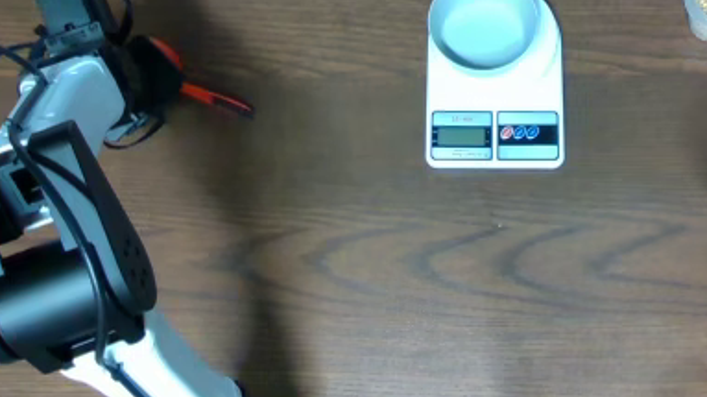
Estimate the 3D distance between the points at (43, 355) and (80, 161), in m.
0.122
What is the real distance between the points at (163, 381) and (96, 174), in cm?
16.0
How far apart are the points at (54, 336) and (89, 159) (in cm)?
10.7
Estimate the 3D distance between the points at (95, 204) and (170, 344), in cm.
16.6
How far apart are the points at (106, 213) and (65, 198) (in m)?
0.025
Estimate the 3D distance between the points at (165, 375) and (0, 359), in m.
0.115
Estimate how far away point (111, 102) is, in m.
0.670
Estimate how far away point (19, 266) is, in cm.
50.0
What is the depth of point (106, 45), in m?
0.707
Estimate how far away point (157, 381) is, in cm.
57.8
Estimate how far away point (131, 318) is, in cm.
51.5
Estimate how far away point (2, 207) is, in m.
0.525
